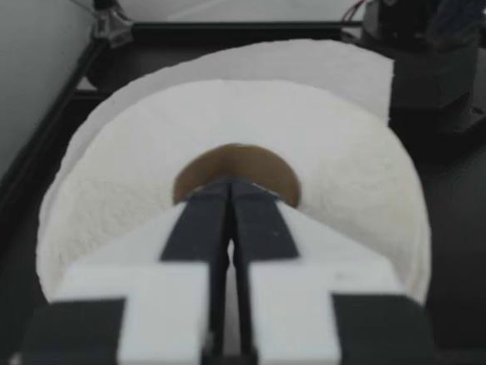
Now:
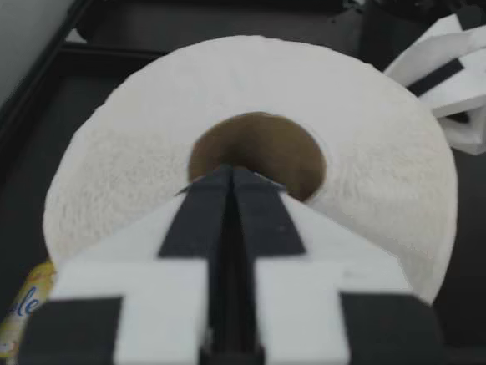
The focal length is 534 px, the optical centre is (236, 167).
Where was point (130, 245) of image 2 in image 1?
on the gripper
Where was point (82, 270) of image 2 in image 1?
on the gripper
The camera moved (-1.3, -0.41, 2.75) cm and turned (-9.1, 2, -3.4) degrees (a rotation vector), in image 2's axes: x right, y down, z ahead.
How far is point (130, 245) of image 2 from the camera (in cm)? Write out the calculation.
Same point in image 1: it moves with the camera, so can't triangulate
Estimated depth ~ 7.5 cm
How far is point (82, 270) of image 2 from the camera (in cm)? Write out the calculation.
Same point in image 1: it moves with the camera, so can't triangulate
Estimated depth ~ 6.8 cm
